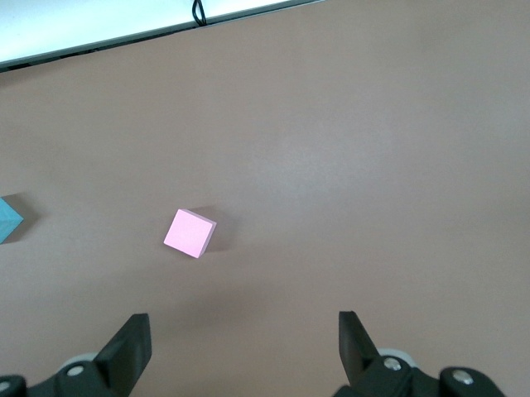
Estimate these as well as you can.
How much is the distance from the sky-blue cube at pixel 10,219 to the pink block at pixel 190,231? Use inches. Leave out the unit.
12

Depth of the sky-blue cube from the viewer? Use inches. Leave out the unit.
21

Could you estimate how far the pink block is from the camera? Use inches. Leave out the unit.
20

